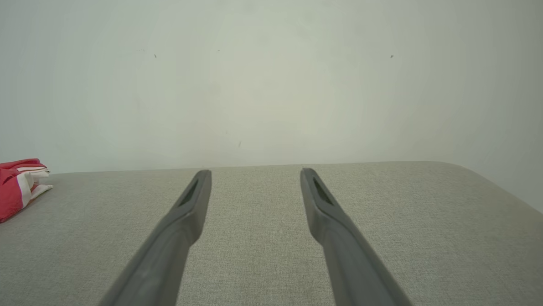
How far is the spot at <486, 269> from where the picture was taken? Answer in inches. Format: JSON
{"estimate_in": 8.7}
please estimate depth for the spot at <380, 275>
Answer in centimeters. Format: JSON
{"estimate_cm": 6.0}
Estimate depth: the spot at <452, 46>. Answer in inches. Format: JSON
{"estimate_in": 20.8}
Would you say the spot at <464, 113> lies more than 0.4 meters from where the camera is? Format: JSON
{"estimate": true}
